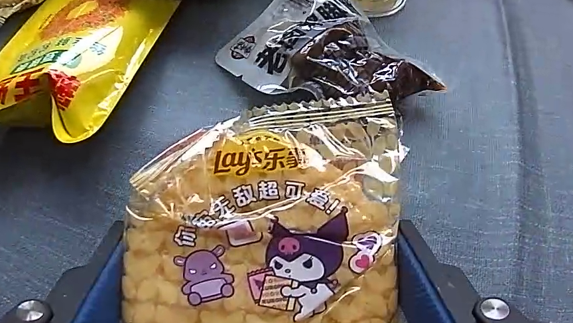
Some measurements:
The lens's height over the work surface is 12.6 cm.
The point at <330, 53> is 1.8 cm above the work surface.
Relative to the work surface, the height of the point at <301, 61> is 1.6 cm.
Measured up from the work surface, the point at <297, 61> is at 1.6 cm.
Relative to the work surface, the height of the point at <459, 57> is 0.0 cm.
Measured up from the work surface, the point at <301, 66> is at 1.5 cm.
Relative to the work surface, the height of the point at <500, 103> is 0.0 cm.
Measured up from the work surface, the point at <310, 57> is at 1.8 cm.
